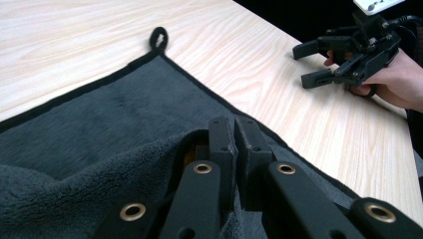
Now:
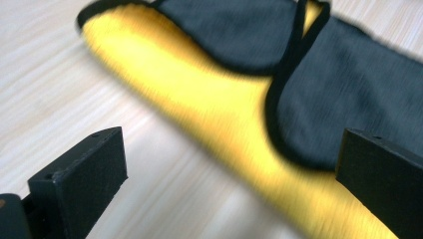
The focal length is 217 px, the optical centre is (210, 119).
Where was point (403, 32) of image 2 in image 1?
[308, 142]
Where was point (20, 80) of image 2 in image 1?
out of view
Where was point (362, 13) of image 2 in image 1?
[279, 120]
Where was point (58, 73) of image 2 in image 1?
out of view
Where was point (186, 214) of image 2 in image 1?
out of view
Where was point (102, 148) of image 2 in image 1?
on the gripper
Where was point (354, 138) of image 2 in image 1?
on the gripper
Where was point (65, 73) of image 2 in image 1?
out of view
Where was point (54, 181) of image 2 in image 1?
on the gripper
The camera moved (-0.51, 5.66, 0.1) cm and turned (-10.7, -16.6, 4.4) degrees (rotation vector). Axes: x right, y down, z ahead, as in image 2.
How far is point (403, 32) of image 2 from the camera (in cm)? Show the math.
Same point in image 1: (308, 142)
Lens distortion: small
With the camera's turn undone = (308, 142) rotated by (10.7, 16.6, -4.4) degrees = (398, 90)
Shift in y = 90 - 32 = 58 px
Pixels from centre = 90 - 119 = -29 px
Depth = (focal length * move down - pixels from centre * move ahead) / shift = (217 * 5.66 - (-29) * 0.1) / 58 = (1228.22 - (-2.9)) / 58 = 1231.12 / 58 = 21.2 cm
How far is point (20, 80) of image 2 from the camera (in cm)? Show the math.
Same point in image 1: out of view, so can't triangulate
Depth ~ 16.6 cm
